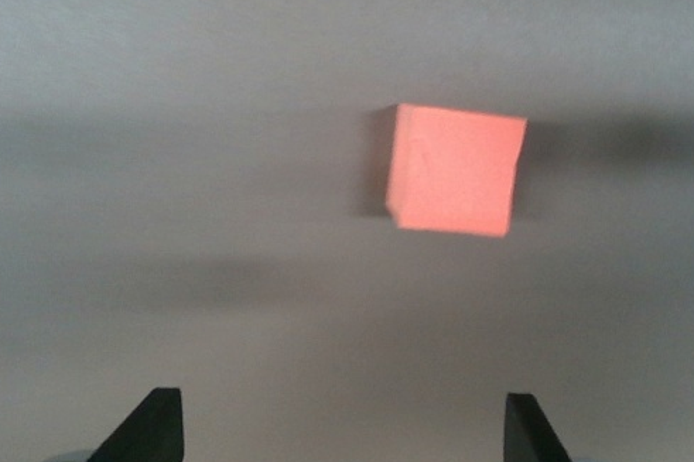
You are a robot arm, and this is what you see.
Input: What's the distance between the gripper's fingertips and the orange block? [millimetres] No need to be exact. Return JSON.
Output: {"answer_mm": 150}
